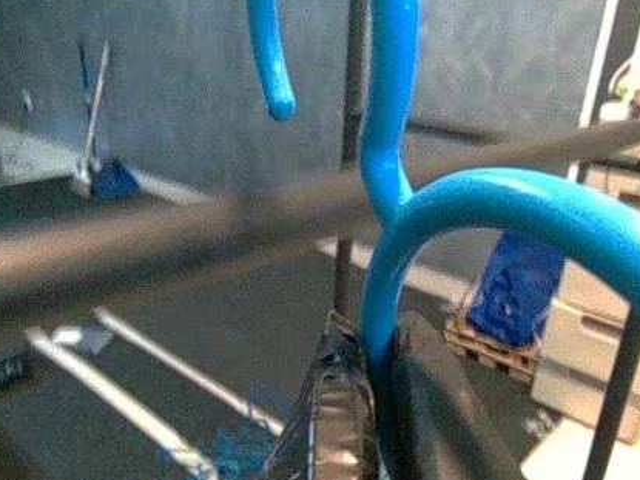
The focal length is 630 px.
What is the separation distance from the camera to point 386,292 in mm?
88

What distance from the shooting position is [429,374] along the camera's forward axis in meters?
0.082

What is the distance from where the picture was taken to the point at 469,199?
0.072 meters

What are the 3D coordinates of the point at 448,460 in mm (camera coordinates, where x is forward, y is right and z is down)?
(68, 14, 24)

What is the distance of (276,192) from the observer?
0.552ft

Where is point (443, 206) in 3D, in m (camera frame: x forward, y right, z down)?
(0.074, 0.014, -0.004)

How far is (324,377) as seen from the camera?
0.080 metres

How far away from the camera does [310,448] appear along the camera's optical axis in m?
0.069

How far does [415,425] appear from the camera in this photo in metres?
0.074

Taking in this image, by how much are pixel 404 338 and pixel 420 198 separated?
0.023m

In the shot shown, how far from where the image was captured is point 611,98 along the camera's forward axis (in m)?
1.413

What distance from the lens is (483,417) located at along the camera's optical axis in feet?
0.254

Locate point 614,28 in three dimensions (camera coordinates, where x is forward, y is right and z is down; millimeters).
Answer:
(1639, 746, -534)
